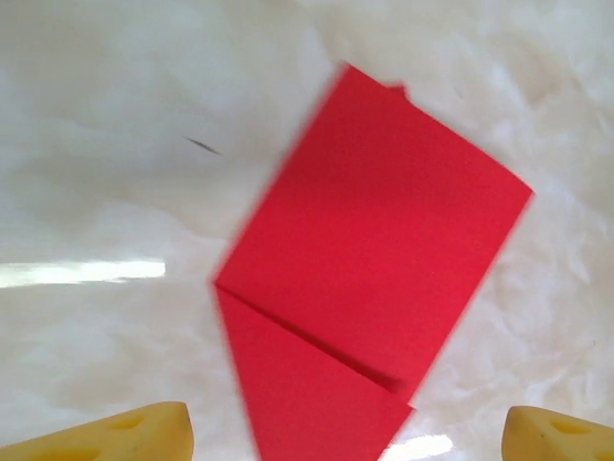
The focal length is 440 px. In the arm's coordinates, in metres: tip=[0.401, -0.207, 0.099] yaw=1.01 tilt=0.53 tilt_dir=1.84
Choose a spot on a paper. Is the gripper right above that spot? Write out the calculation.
Paper: at (363, 296)
Spot straight below the gripper: (271, 339)
Offset right in the picture ≈ 0.038 m
Offset up in the picture ≈ 0.016 m
Picture right, in the arm's axes = (cos(yaw), sin(yaw)) = (cos(1.01), sin(1.01)) = (0.532, 0.847)
Picture up, in the arm's axes = (-sin(yaw), cos(yaw)) = (-0.847, 0.532)
Move = offset right · picture right + offset up · picture up = 0.038 · (0.532, 0.847) + 0.016 · (-0.847, 0.532) = (0.007, 0.041) m
New position = tip + move = (0.401, -0.207) + (0.007, 0.041) = (0.408, -0.166) m
Length of the move = √(0.007² + 0.041²) = 0.042 m
Lined up (within 0.02 m)? 0.042 ≥ 0.02, so no
